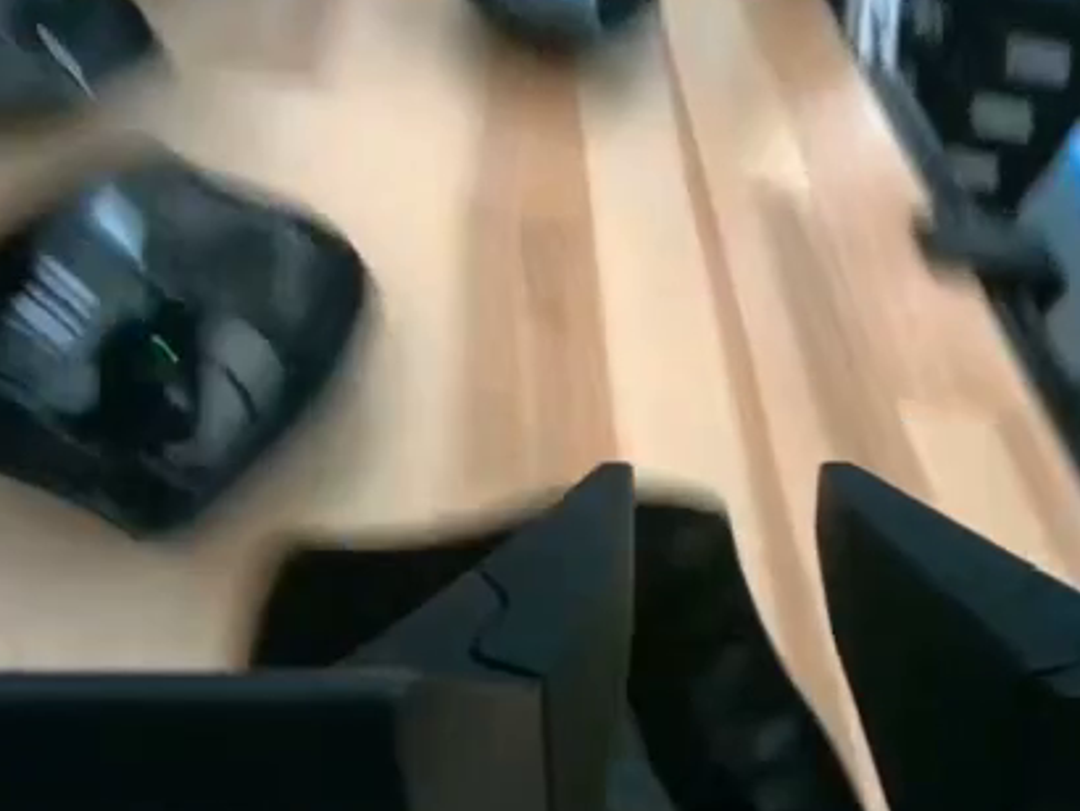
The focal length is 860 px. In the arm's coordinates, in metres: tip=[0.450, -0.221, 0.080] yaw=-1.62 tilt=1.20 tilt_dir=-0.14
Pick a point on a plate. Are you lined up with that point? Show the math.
Plate: at (696, 649)
Going straight down, the gripper lands at: (610, 766)
Offset right in the image ≈ 0.017 m
Offset up in the image ≈ 0.024 m
Image right, in the arm's axes = (cos(yaw), sin(yaw)) = (cos(-1.62), sin(-1.62)) = (-0.049, -0.999)
Image up, in the arm's axes = (-sin(yaw), cos(yaw)) = (0.999, -0.049)
Move = offset right · image right + offset up · image up = 0.017 · (-0.049, -0.999) + 0.024 · (0.999, -0.049) = (0.023, -0.018) m
Target = tip + move = (0.450, -0.221) + (0.023, -0.018) = (0.473, -0.239) m
Length of the move = √(0.023² + (-0.018)²) = 0.029 m
Lined up (within 0.02 m)? 0.029 ≥ 0.02, so no
